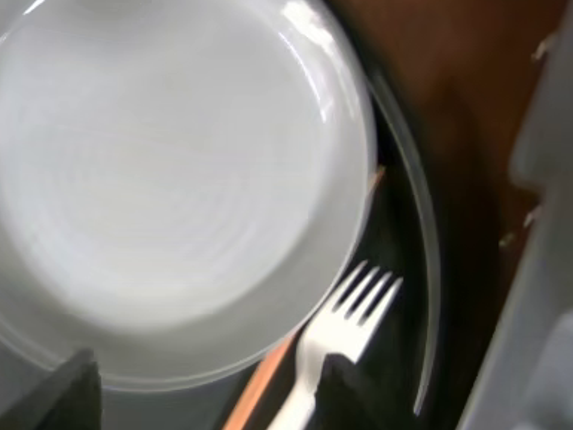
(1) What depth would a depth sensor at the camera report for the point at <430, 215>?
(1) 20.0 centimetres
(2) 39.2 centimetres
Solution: 1
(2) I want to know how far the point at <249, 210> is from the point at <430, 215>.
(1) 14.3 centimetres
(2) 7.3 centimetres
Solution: 2
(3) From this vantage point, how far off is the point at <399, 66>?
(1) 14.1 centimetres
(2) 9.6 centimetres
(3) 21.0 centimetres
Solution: 3
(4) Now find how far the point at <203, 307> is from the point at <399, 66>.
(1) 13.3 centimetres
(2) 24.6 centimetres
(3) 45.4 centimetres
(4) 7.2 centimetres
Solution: 1
